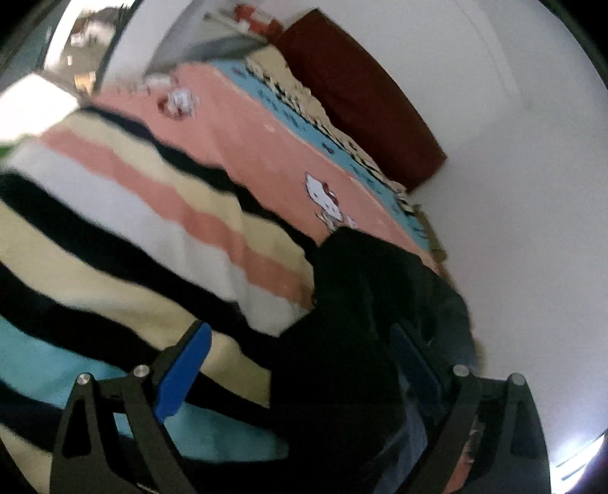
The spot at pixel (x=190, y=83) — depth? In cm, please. About 35.5 cm.
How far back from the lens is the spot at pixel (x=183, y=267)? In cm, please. About 17.5 cm.
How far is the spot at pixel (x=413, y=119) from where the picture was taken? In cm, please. About 123.7 cm.
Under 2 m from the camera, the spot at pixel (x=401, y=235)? Yes.
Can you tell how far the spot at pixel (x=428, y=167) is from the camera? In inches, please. About 58.8 in.
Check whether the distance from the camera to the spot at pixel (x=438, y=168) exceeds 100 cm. Yes.
